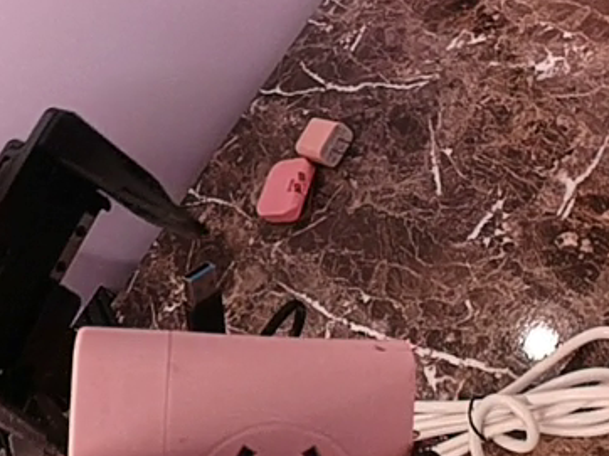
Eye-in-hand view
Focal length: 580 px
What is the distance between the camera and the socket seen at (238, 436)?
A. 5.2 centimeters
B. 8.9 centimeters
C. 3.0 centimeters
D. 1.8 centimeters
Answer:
B
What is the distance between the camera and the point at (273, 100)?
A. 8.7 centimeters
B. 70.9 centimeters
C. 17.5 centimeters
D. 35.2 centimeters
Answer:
B
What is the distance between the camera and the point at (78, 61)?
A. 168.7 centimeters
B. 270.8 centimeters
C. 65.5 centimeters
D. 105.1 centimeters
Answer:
C
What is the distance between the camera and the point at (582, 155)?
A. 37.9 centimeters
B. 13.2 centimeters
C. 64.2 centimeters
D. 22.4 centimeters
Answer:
A
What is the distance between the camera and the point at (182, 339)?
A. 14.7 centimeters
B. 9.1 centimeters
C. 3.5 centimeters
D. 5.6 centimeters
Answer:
B
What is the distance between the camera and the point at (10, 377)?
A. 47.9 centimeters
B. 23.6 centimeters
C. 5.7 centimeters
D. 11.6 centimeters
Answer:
B
